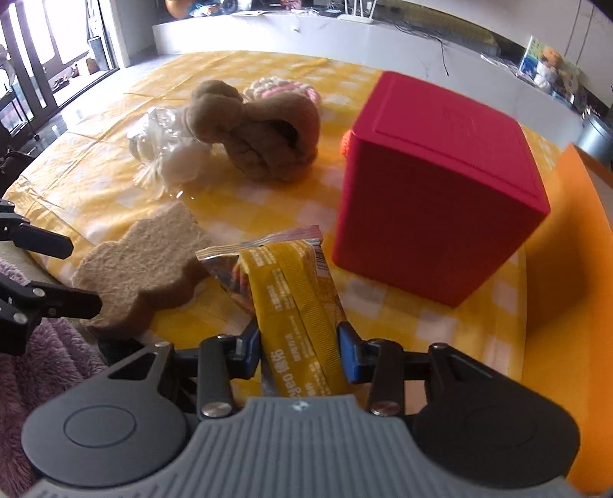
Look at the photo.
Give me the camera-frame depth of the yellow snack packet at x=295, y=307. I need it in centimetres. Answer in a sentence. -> It's roughly 13.2 cm from the lens.
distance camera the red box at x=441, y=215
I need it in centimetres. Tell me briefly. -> Looks like 14.3 cm.
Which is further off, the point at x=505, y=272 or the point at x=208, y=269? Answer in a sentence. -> It would be the point at x=505, y=272.
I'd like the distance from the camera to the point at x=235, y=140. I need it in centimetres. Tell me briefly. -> About 23.5 cm.
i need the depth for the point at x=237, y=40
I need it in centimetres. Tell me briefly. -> 148.9 cm, roughly.
